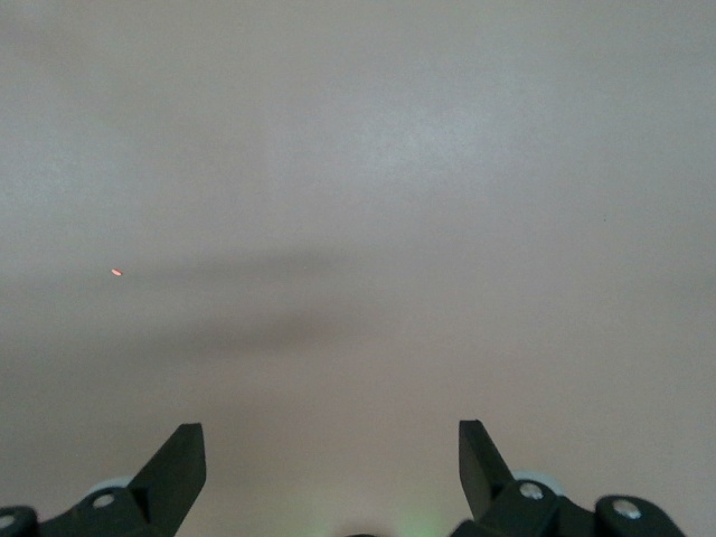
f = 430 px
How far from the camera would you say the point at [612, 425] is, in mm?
I'd say 677 millimeters.
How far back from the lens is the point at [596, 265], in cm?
The depth is 62.6 centimeters.
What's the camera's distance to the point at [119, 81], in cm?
The point at [119, 81] sits about 57.0 centimeters away.
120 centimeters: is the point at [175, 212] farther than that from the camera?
No.
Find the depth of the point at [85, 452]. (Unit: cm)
About 67.7 centimeters from the camera.
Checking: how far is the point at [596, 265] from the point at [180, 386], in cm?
roughly 64.6 centimeters
